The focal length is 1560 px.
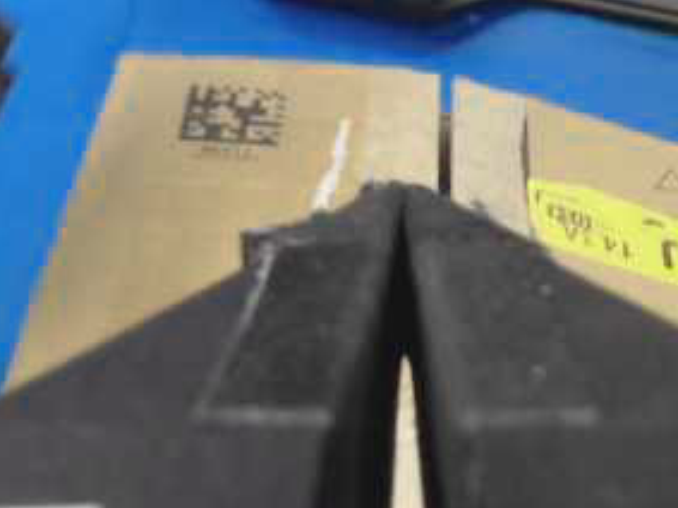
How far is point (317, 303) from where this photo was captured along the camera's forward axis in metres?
0.12

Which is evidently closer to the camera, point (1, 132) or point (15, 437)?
point (15, 437)

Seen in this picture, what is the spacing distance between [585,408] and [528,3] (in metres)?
0.74

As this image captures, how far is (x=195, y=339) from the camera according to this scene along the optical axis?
4.48 inches

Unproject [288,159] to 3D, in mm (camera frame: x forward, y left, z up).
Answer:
(463, 15, 28)

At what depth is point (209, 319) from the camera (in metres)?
0.12

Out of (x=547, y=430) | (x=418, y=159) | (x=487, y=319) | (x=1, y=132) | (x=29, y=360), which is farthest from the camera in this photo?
(x=1, y=132)

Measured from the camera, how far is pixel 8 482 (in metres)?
0.09

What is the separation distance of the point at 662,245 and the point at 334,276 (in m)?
0.36

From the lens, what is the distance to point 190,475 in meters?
0.09

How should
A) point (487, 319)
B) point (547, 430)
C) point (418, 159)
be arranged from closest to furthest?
point (547, 430), point (487, 319), point (418, 159)

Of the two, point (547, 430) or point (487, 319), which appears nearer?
point (547, 430)

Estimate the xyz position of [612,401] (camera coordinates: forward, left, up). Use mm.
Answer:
(100, -17, -9)

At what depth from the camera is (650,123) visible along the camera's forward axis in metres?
0.75

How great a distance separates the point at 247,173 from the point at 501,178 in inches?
3.07

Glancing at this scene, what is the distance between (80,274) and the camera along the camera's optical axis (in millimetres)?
412

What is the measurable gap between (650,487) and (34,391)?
0.04 meters

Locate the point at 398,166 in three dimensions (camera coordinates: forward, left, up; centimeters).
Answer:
(46.1, -1.8, 2.6)

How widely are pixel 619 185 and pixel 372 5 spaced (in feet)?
1.00

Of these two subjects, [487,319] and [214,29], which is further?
[214,29]

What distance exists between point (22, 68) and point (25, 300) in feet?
0.52

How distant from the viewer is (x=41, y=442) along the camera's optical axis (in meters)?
0.10

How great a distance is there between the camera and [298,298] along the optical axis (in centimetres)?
12.2
